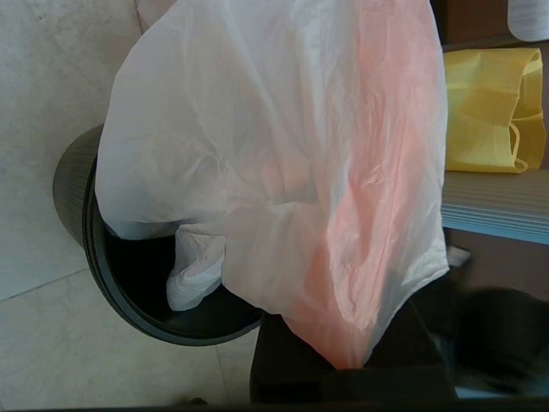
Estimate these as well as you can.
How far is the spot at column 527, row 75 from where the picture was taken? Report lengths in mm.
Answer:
I'd estimate 594 millimetres.
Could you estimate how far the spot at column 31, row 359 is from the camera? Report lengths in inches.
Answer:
21.1 inches or so.
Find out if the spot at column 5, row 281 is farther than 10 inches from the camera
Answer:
Yes
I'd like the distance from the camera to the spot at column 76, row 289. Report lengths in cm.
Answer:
Roughly 56.2 centimetres.
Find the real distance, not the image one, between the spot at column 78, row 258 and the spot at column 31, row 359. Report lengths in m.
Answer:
Roughly 0.155 metres in a straight line.
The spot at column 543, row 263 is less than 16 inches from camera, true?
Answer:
No
